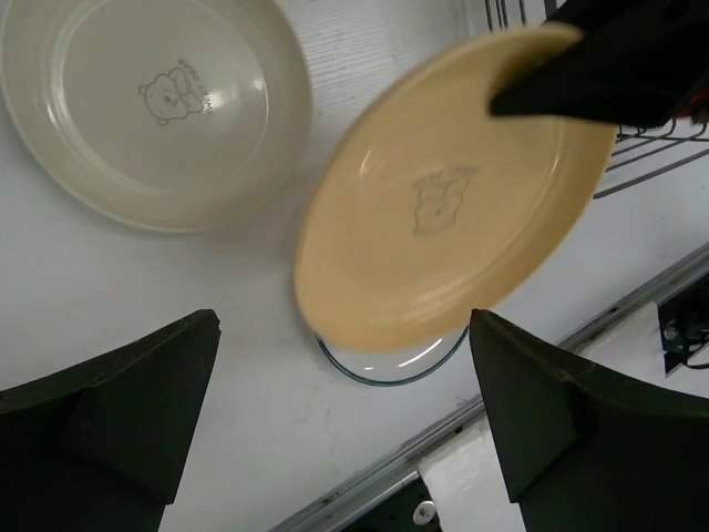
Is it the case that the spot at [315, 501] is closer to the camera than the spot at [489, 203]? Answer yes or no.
No
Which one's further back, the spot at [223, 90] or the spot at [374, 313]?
The spot at [223, 90]
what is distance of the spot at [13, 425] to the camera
63 mm
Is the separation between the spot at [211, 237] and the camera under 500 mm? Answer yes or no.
Yes
